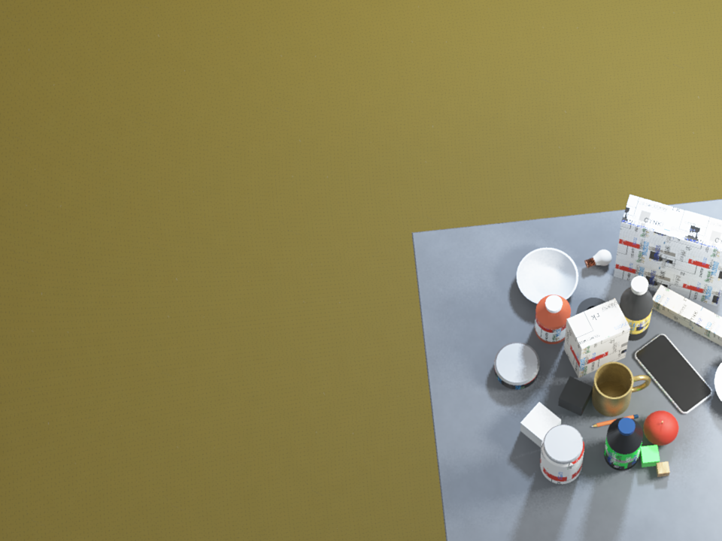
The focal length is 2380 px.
The distance from the camera to the bottle at column 552, row 318 comes out to 4.4 m.
The z-distance from the camera to pixel column 697, row 204 is 4.6 m.
Measured from the camera, the box at column 596, row 337 is 4.3 m away.
The distance from the box at column 596, row 337 to the bottle at column 552, row 318 is 0.1 m.
Comparing pixel column 229, row 449 and the phone at column 673, row 373, the more distant object is pixel column 229, row 449.
Between pixel column 421, row 384 and pixel column 638, row 447, the one that lies farther from the camera is pixel column 421, row 384.
Taking depth into account, the mug at column 615, row 388 and the phone at column 673, row 373 are 0.1 m apart.
The Euclidean distance from pixel column 229, row 449 to pixel column 596, row 423 measures 1.1 m.
